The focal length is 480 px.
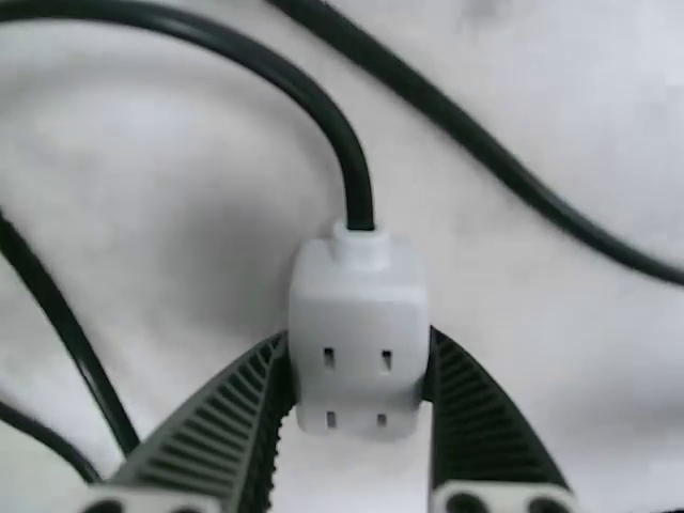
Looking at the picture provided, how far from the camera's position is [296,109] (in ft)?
0.272

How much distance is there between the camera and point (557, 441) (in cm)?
16.6

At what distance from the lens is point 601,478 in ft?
0.614

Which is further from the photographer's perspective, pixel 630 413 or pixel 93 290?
pixel 630 413

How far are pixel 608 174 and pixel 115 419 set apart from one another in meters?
0.135

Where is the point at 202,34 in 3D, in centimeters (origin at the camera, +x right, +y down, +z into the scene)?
(-1.9, -3.2, 7.3)

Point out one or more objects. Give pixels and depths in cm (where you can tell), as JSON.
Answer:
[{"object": "white outlet socket block", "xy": [358, 310], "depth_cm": 9.8}, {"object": "black cord", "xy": [322, 107]}]

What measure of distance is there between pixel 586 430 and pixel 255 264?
0.416 feet

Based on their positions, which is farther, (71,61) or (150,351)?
(150,351)

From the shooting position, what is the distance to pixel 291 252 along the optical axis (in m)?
0.106

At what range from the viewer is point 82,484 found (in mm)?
184

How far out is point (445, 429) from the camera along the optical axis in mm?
90

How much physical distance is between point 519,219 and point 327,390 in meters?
0.055

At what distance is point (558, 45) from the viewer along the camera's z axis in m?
0.077

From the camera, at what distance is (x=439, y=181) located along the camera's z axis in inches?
3.68

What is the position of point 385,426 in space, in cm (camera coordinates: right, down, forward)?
(1.2, 4.1, 11.3)

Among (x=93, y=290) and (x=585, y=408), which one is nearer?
(x=93, y=290)

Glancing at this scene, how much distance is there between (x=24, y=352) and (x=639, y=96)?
151 millimetres
